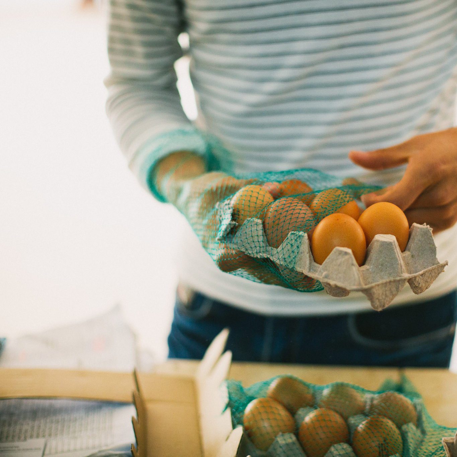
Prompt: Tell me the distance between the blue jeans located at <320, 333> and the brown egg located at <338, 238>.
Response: 26.0 centimetres

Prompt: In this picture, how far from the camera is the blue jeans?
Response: 81.6 centimetres

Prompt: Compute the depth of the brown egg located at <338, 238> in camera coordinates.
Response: 58.2 centimetres

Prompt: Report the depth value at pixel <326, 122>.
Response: 78.3 centimetres

